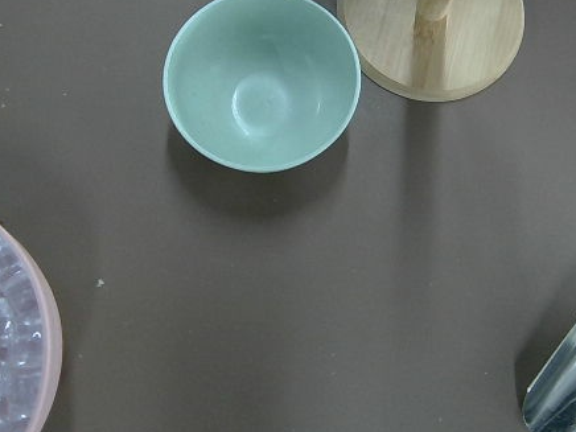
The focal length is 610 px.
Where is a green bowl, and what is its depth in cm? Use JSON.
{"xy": [263, 73], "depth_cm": 46.7}
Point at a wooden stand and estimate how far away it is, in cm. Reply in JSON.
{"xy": [430, 4], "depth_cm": 45.9}
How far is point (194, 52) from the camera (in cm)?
43.6
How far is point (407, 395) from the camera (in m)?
0.415
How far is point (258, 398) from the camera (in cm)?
41.1
